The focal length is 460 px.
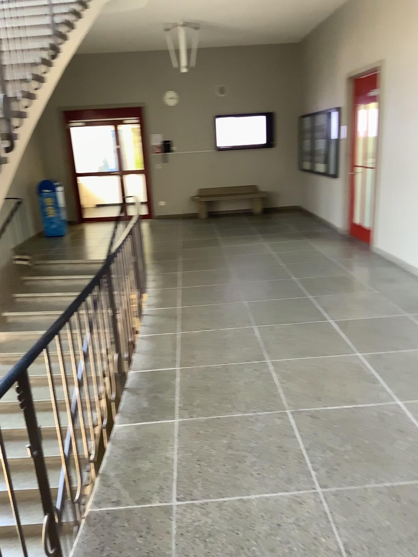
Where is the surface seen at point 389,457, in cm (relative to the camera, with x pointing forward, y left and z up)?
(238, -93, -95)

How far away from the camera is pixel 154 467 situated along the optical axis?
7.91 ft

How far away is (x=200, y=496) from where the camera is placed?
2.20m

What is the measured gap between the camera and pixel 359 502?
6.88 feet

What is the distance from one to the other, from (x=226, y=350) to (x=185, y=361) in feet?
1.17

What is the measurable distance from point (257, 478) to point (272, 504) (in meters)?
0.18

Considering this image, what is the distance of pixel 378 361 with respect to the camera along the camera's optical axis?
3.38 m

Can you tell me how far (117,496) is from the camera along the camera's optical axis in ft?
7.27

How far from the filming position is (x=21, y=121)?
3.48 metres

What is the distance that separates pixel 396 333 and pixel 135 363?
215cm

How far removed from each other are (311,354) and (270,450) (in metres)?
1.18

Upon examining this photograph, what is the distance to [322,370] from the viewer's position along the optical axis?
10.8 ft

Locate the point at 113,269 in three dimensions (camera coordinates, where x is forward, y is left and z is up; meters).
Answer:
(3.51, 0.72, 0.02)

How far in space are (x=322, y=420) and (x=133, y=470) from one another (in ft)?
3.67

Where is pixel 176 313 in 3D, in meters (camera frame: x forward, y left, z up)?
(4.51, 0.31, -0.40)

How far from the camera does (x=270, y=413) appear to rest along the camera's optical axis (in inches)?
111

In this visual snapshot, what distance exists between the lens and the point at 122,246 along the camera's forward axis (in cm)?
380

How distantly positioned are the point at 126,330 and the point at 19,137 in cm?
164
